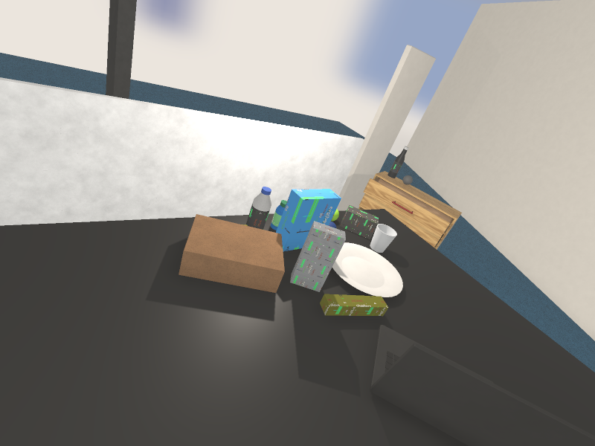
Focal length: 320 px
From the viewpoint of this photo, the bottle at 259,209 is 39.2 inches away.
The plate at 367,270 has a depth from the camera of 42.7 inches.
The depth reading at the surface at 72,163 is 40.4 inches.
